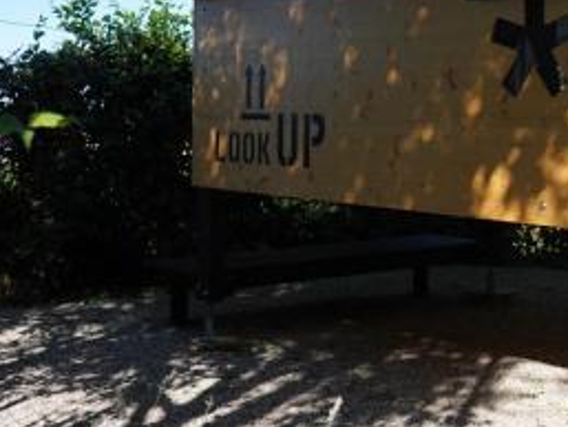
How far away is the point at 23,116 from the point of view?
37.0 feet

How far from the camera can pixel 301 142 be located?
8.08m

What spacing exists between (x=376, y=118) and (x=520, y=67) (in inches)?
56.9

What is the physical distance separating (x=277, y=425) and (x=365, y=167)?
206 centimetres

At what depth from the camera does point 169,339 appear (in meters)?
9.06

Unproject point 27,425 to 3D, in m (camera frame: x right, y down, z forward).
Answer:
(-1.59, 1.32, 6.60)

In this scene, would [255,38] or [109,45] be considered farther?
[109,45]

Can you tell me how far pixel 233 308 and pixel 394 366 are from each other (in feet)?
10.0

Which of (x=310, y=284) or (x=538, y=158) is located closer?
(x=538, y=158)

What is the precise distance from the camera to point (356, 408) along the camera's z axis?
6.76m

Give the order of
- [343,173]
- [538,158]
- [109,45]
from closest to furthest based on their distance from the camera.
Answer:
1. [538,158]
2. [343,173]
3. [109,45]

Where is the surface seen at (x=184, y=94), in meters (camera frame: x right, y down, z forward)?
(-1.17, -1.44, 11.93)

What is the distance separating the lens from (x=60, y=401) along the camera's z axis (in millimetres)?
7114

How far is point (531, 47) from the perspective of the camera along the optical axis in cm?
600

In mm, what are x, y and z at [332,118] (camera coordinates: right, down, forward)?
(385, -749, 7714)

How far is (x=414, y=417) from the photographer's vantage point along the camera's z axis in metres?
6.53

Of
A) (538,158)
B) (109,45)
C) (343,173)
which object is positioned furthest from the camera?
(109,45)

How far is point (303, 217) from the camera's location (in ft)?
42.3

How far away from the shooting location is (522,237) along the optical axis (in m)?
13.8

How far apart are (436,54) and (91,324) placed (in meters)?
4.81

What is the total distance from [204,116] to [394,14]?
9.37ft

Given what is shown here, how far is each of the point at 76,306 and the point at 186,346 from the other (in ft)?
8.52
